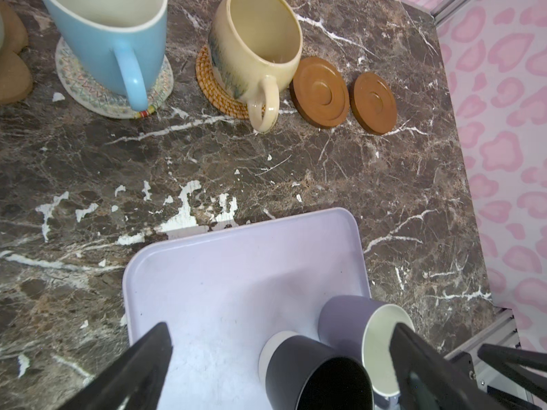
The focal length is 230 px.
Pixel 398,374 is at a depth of 8.9 cm.
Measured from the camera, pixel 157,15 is 17.4 cm away.
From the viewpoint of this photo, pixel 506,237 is 54.0 cm away.
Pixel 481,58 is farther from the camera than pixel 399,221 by 13.6 cm.
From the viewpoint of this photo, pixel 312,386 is 27.2 cm away.
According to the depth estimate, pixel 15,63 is 21.7 cm from the camera.
